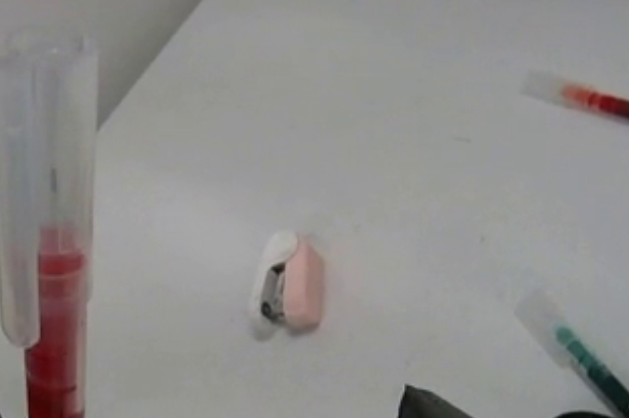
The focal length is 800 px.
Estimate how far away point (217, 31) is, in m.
0.756
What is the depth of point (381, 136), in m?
0.553
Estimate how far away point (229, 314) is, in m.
0.549
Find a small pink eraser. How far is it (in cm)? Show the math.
Location: (306, 271)
Edges: (303, 239), (303, 330)
Span in pixels = 330 - 239 = 91 px
True span ≈ 6.0 cm
Depth = focal length · true span / span in pixels = 800 · 6.0 / 91 = 52.7 cm
